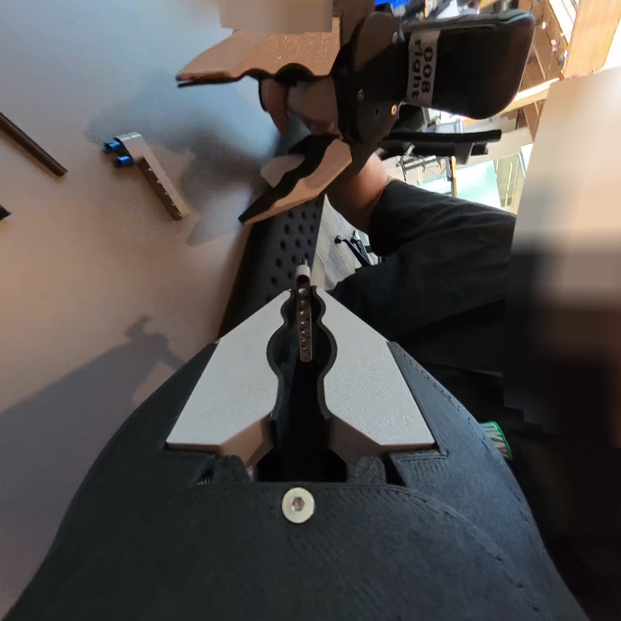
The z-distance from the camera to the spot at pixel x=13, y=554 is 11.4 centimetres.
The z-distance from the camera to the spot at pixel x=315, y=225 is 35.7 centimetres.
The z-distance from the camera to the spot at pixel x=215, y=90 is 24.6 centimetres.
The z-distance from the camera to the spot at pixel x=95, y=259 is 15.2 centimetres.
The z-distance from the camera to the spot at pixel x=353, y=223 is 50.7 centimetres.
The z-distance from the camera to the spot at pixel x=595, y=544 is 22.4 centimetres.
